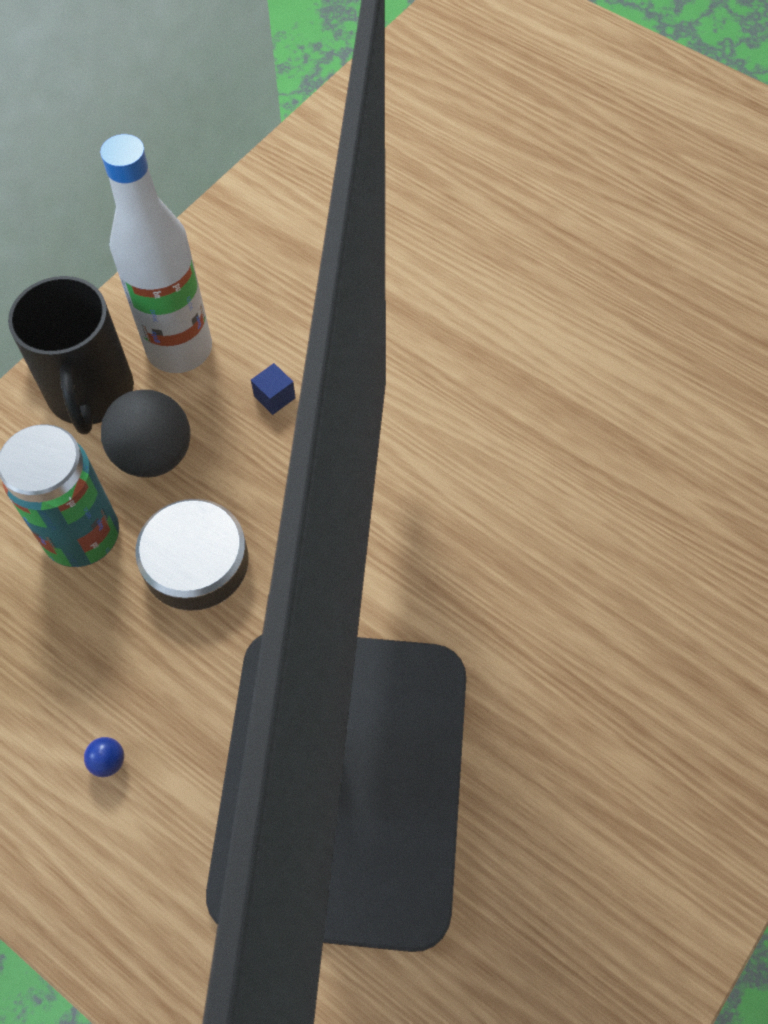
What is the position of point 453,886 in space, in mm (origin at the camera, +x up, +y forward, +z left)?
(-259, 743, -48)

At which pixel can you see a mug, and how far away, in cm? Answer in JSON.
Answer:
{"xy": [76, 368], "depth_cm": 85.5}

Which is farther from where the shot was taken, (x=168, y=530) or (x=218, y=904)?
(x=168, y=530)

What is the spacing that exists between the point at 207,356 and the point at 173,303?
0.09 m

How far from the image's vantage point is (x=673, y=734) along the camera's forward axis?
2.623 ft

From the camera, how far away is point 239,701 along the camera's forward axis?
802 millimetres

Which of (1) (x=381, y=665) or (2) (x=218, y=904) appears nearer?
(2) (x=218, y=904)

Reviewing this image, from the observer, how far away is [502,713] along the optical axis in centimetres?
80.7

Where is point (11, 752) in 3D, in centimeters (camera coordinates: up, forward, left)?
(-17.8, 79.5, 27.5)

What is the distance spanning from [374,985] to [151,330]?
53.5 centimetres

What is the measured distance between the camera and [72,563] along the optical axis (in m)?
0.85

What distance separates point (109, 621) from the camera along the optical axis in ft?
2.76

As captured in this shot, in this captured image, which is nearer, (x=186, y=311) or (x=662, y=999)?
(x=662, y=999)

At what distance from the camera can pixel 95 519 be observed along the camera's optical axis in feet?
2.68

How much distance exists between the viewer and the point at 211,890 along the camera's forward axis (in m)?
0.74

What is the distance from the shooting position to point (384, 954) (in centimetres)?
73.1

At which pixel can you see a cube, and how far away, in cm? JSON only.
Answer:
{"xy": [273, 388], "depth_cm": 91.1}

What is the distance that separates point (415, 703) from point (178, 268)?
1.257ft

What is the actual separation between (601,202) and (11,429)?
23.18 inches
